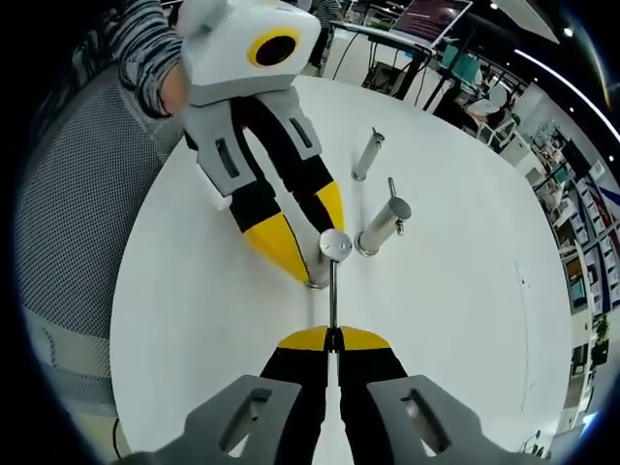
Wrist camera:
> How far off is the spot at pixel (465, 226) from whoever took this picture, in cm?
It's 24.6 cm away.
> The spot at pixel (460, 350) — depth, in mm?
Roughly 160 mm.
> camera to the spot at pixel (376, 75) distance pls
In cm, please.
I'd estimate 163.7 cm.
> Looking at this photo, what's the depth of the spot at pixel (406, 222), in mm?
I'd say 219 mm.
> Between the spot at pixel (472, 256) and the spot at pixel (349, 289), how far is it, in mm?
Just about 190 mm.
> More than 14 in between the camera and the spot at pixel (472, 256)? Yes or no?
no
